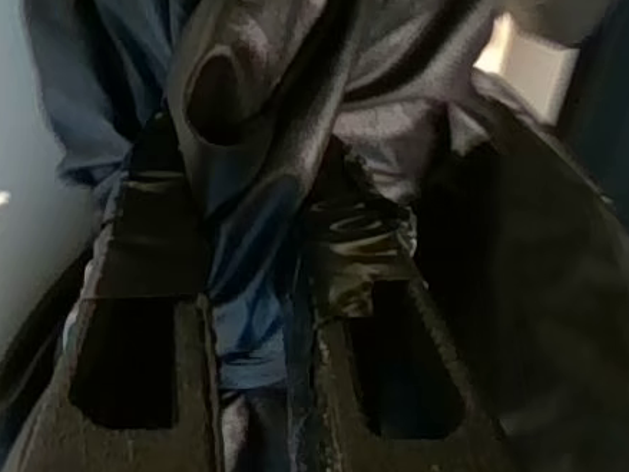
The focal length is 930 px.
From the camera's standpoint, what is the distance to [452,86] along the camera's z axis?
150 millimetres

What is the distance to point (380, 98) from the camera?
0.459ft

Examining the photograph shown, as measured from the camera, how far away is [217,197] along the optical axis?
0.378 ft

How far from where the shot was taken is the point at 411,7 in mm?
141

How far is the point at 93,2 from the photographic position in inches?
5.03
